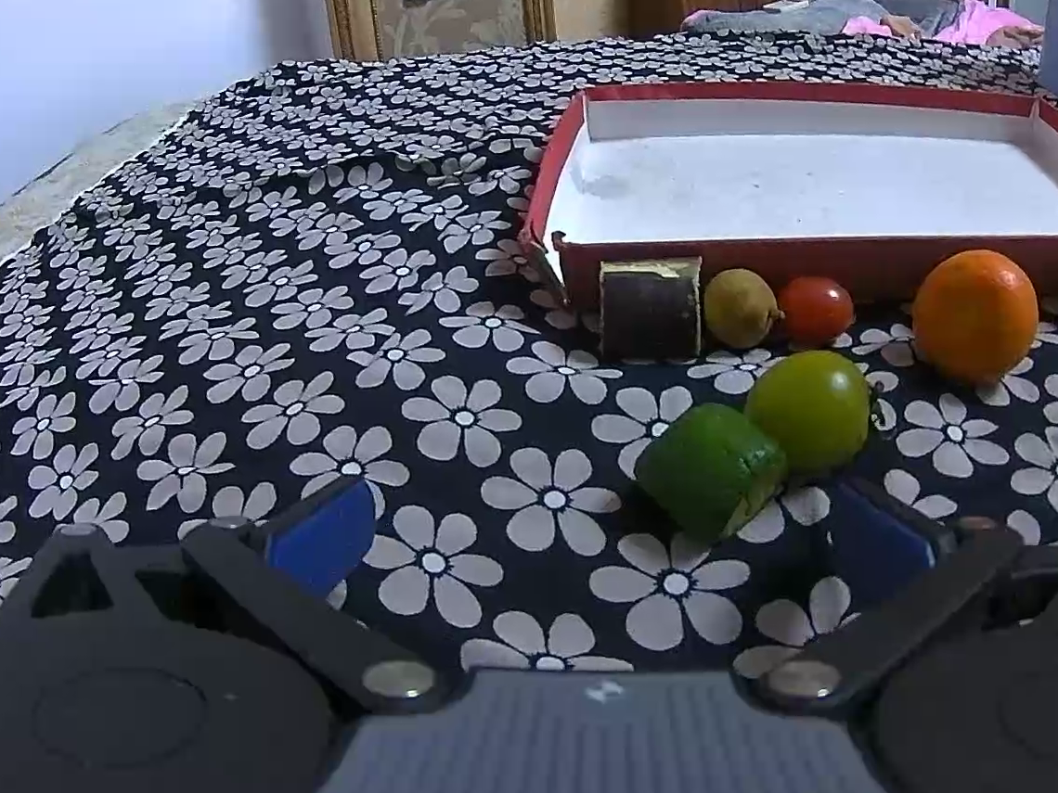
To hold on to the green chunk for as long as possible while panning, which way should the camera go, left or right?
Right
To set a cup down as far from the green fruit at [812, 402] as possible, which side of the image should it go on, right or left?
Left
